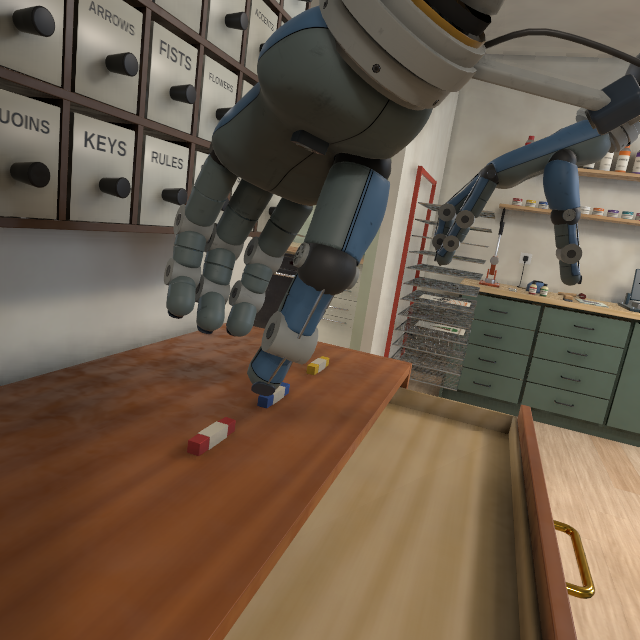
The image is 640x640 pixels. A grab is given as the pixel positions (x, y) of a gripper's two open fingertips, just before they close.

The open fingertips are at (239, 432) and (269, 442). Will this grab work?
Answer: No

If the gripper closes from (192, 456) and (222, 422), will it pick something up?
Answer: Yes

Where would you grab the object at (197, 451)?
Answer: [[184, 432], [234, 449]]

